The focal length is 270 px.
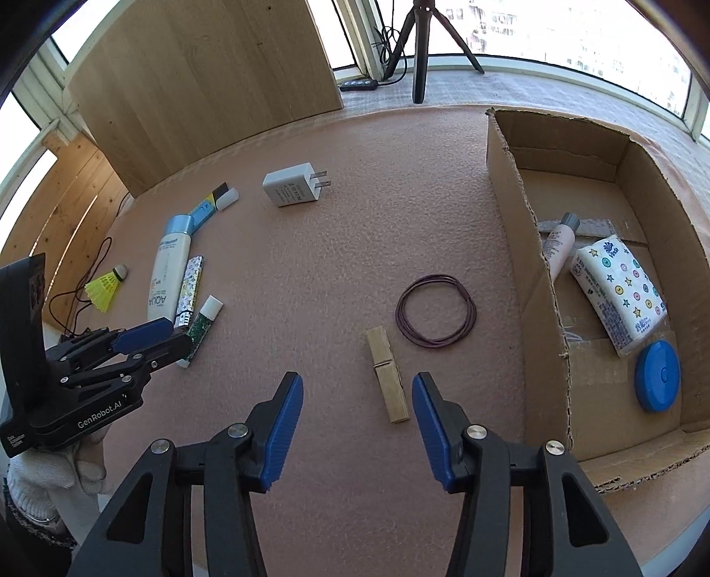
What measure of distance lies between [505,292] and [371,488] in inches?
6.08

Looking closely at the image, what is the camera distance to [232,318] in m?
0.221

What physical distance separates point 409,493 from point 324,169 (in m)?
0.302

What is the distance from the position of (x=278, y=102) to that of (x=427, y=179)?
0.291 metres

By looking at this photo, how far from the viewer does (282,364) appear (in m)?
0.191

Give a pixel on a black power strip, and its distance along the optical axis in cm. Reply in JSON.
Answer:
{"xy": [359, 84], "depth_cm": 34.7}

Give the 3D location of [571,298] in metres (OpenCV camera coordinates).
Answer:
(0.148, -0.007, 0.146)

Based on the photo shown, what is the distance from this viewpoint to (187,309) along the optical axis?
0.757ft

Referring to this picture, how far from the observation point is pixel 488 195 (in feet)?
0.661

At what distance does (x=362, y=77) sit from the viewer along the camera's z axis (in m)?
0.366

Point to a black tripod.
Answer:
(419, 53)

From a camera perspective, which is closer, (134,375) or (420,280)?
(134,375)

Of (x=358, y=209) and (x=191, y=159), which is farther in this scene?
(x=191, y=159)

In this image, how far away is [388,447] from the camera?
150mm

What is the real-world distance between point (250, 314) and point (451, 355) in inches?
6.28

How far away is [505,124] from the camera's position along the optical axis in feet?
0.541

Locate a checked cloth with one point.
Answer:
(554,93)

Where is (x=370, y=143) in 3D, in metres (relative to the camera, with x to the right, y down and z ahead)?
(0.016, -0.186, 0.269)

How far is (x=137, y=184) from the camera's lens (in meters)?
0.440

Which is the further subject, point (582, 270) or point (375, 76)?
point (375, 76)
